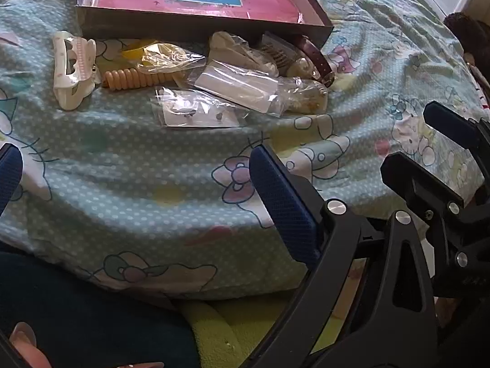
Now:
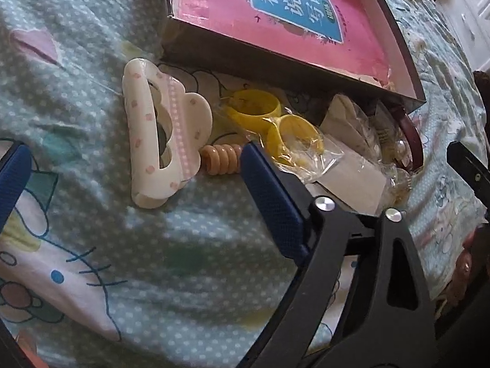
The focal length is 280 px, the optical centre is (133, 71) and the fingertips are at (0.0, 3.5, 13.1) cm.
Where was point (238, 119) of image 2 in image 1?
[126, 56]
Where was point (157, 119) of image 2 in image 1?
[67, 55]
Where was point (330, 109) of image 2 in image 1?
[211, 42]
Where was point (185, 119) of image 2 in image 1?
[84, 54]
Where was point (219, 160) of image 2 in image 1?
[112, 78]
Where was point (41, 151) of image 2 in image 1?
[8, 87]
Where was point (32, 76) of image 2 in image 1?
[3, 52]
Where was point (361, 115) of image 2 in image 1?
[240, 41]
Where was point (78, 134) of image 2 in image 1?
[28, 75]
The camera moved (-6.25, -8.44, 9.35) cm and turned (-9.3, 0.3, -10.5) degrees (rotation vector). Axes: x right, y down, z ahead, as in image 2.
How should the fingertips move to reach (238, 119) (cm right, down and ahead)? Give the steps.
Match in image 1: (126, 56)
Lens distortion: small
Without the rotation = (126, 56) rotated by (9.3, -0.3, 10.5) degrees = (132, 9)
Shift in y = 9 - 119 = -110 px
Pixels from centre = 9 - 71 = -62 px
Depth = (focal length · move down - pixels from centre · move ahead) / shift = (280 · (-8.44) - (-62) · 9.35) / (-110) = (-2363.2 - (-579.7)) / (-110) = -1783.5 / (-110) = 16.2 cm
Right of the camera ≈ 6.4 cm
Down from the camera ≈ 2.9 cm
Offset = (right, down, depth) - fingertips = (6.4, 2.9, 16.2) - (0.0, 3.5, 13.1) = (6.4, -0.6, 3.1) cm
Between the fingers? no
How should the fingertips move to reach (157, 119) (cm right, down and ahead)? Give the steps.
Match in image 1: (67, 55)
Lens distortion: small
Without the rotation = (67, 55) rotated by (9.3, -0.3, 10.5) degrees = (72, -4)
Shift in y = -4 - 119 = -123 px
Pixels from centre = -4 - 71 = -75 px
Depth = (focal length · move down - pixels from centre · move ahead) / shift = (280 · (-8.44) - (-75) · 9.35) / (-123) = (-2363.2 - (-701.25)) / (-123) = -1661.95 / (-123) = 13.5 cm
Right of the camera = (x - centre x) · depth / focal length = (157 - 133) · 13.5 / 280 = 1.2 cm
Down from the camera = (y - centre y) · depth / focal length = (119 - 71) · 13.5 / 280 = 2.3 cm
Offset = (right, down, depth) - fingertips = (1.2, 2.3, 13.5) - (0.0, 3.5, 13.1) = (1.2, -1.2, 0.4) cm
Between the fingers? maybe
